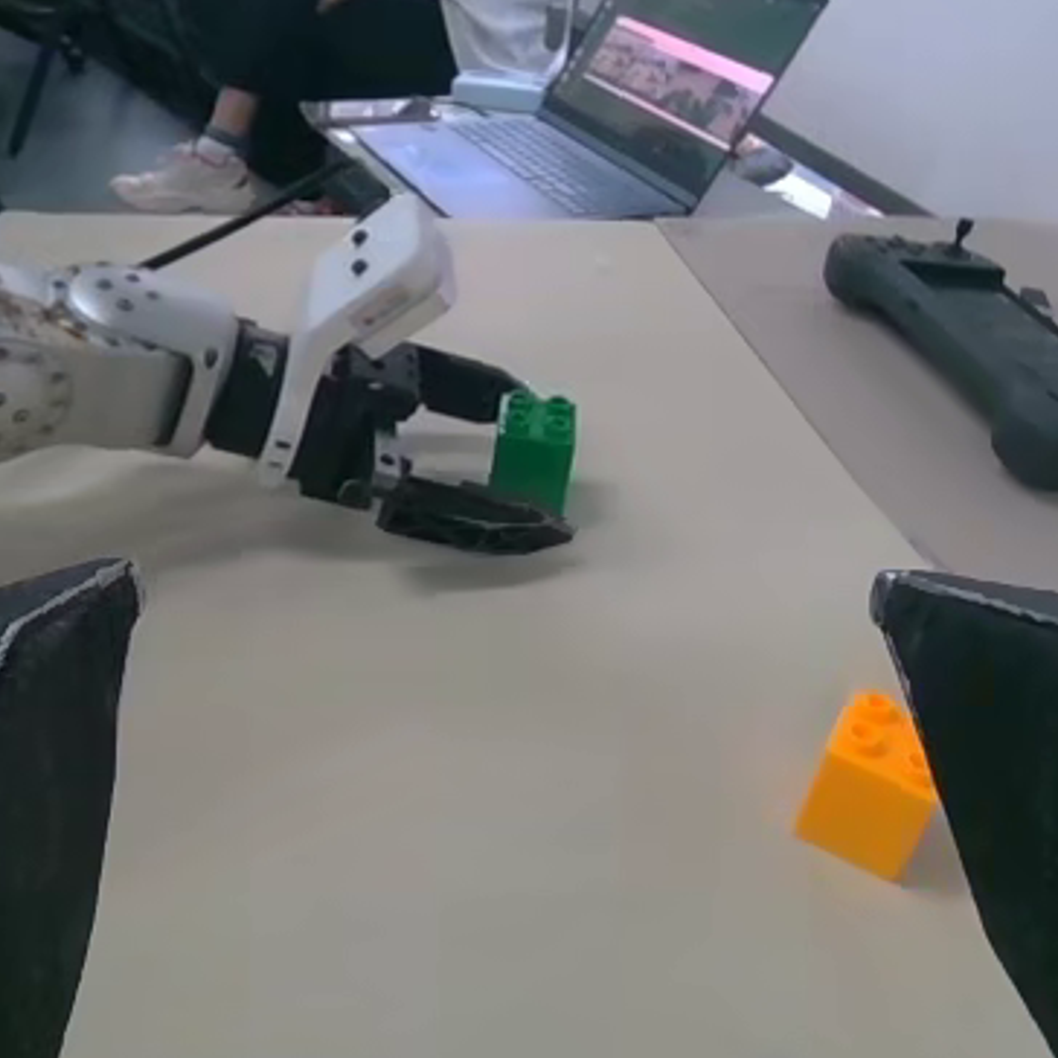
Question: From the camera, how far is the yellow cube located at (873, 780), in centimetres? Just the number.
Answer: 32.0

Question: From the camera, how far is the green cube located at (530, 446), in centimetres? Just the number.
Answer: 44.4

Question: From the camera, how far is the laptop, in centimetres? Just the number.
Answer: 122.7

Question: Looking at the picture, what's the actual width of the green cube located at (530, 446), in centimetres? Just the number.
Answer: 3.0

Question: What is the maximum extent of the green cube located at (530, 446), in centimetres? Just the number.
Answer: 4.3

